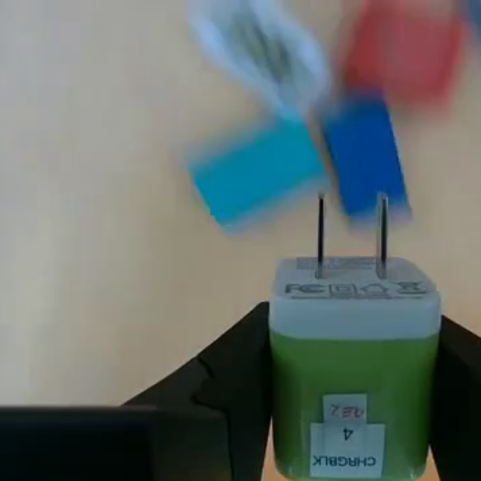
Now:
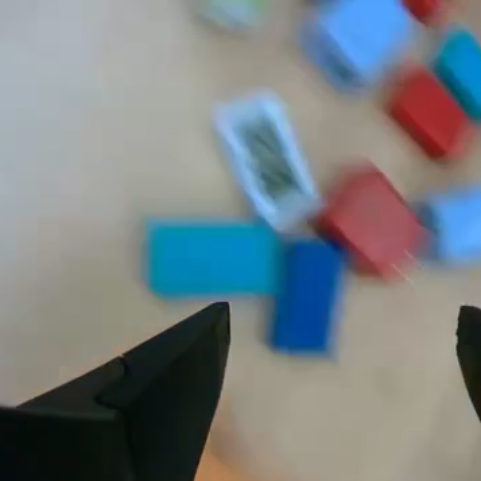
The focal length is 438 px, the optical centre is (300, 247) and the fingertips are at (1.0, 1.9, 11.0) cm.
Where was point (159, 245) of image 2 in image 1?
[206, 182]
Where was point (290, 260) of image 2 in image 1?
[328, 134]
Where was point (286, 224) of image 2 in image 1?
[309, 100]
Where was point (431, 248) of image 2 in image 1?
out of view
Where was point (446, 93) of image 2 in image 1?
out of view
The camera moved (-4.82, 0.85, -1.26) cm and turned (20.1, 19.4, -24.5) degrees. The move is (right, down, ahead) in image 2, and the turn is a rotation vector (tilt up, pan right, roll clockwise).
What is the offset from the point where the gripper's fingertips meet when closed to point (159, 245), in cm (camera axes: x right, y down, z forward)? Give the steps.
Match in image 1: (206, 182)
Lens distortion: small
Without the rotation = (206, 182) rotated by (-20.1, -19.4, 24.5) degrees = (44, 263)
Parallax in x = 44 - 159 = -115 px
Pixels from centre = 44 - 300 = -256 px
Depth = (focal length * move right - pixels from centre * move ahead) / parallax = (438 * (-4.82) - (-256) * (-1.26)) / (-115) = (-2111.16 - 322.56) / (-115) = -2433.72 / (-115) = 21.2 cm
Right of the camera = (x - centre x) * depth / focal length = (159 - 300) * 21.2 / 438 = -6.8 cm
Down from the camera = (y - centre y) * depth / focal length = (245 - 247) * 21.2 / 438 = -0.1 cm
Offset = (right, down, depth) - fingertips = (-6.8, -0.1, 21.2) - (1.0, 1.9, 11.0) = (-7.8, -2.0, 10.2) cm
If I closed now, would that point be between the fingertips? no
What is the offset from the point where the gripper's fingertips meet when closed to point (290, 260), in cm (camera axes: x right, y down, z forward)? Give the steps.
Match in image 1: (328, 134)
Lens distortion: small
Without the rotation = (328, 134) rotated by (-20.1, -19.4, 24.5) degrees = (193, 276)
Parallax in x = 193 - 290 = -97 px
Pixels from centre = 193 - 300 = -107 px
Depth = (focal length * move right - pixels from centre * move ahead) / parallax = (438 * (-4.82) - (-107) * (-1.26)) / (-97) = (-2111.16 - 134.82) / (-97) = -2245.98 / (-97) = 23.2 cm
Right of the camera = (x - centre x) * depth / focal length = (290 - 300) * 23.2 / 438 = -0.5 cm
Down from the camera = (y - centre y) * depth / focal length = (260 - 247) * 23.2 / 438 = 0.7 cm
Offset = (right, down, depth) - fingertips = (-0.5, 0.7, 23.2) - (1.0, 1.9, 11.0) = (-1.5, -1.2, 12.2) cm
If I closed now, would that point be between the fingertips? no
